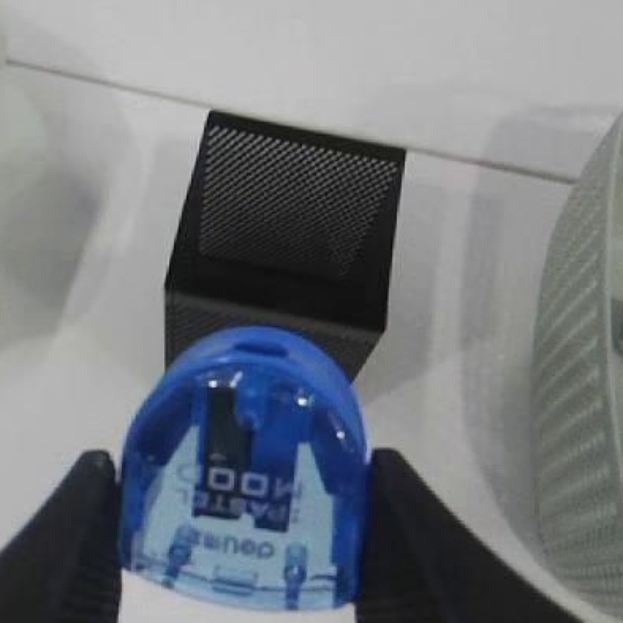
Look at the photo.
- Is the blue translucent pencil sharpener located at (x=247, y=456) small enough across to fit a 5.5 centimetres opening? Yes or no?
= Yes.
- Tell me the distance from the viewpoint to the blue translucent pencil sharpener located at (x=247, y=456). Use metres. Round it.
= 0.11
